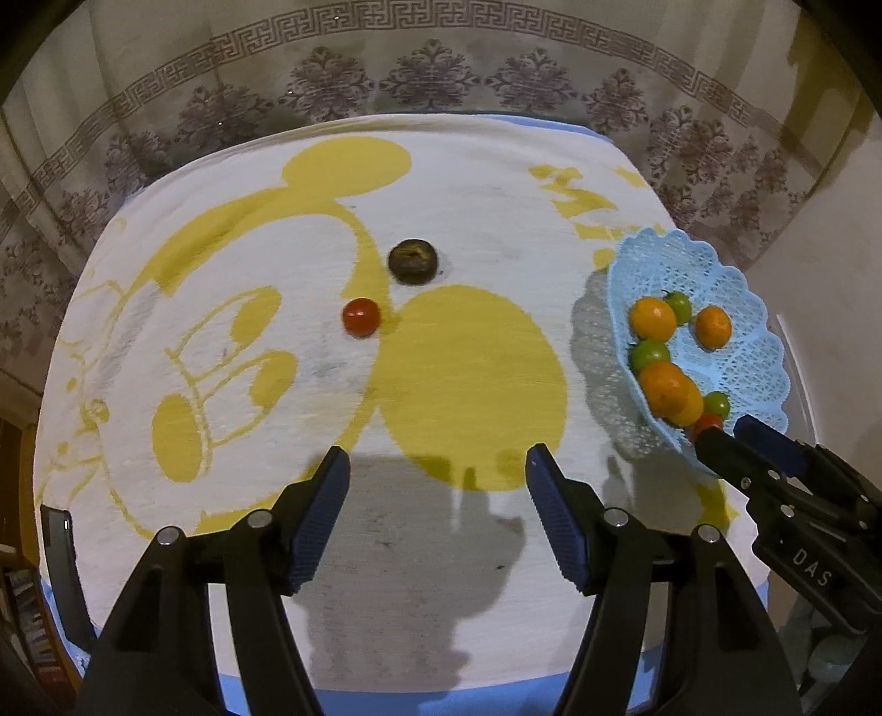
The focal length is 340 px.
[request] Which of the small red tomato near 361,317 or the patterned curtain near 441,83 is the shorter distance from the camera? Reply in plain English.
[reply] It looks like the small red tomato is nearer.
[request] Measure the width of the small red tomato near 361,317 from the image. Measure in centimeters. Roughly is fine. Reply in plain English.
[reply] Approximately 3 centimetres.
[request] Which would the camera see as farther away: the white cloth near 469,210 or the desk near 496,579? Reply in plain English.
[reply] The white cloth is deeper.
